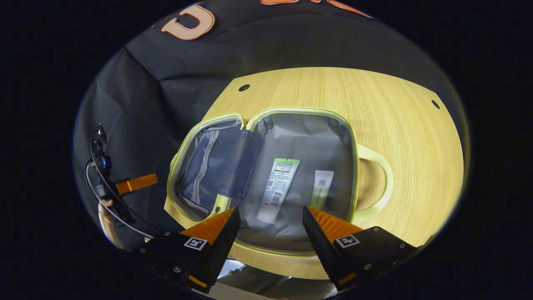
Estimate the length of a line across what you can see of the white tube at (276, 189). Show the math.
Physical span ≈ 4.3 cm
Opposite edges: (266, 185), (287, 193)
Span in pixels = √((287 - 266)² + (193 - 185)²) = 22 px
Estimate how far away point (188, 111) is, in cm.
72.1
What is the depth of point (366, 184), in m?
0.21
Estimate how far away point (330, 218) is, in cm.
10.8
